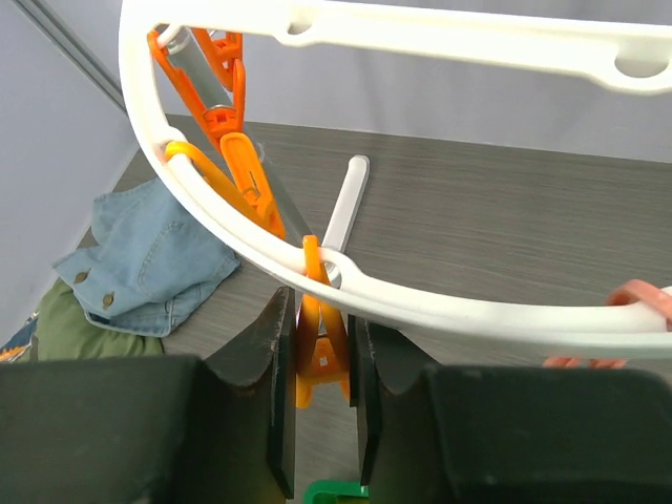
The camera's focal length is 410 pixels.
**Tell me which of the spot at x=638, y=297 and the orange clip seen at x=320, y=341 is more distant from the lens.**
the orange clip seen at x=320, y=341

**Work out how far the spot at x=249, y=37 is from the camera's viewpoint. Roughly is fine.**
581 millimetres

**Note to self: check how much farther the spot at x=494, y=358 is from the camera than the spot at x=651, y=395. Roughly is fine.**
439 millimetres

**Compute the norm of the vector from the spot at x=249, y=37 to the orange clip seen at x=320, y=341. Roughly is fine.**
579 millimetres

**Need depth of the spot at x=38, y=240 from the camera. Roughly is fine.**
751 millimetres

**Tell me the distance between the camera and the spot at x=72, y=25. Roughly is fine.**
695 millimetres

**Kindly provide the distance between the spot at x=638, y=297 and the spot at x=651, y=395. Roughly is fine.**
79 millimetres

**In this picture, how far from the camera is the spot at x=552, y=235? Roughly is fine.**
521 millimetres

